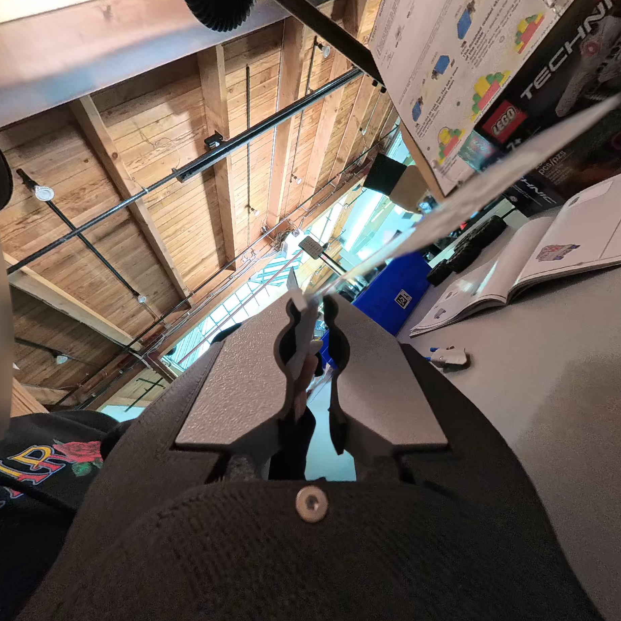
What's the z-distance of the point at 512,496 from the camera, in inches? 2 in
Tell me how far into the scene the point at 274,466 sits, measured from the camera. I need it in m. 0.27 m
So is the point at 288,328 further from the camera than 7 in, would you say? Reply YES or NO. NO
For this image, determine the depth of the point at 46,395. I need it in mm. 3985 mm
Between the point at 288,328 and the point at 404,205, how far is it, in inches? 91 in
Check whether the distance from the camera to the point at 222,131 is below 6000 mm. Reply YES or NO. YES
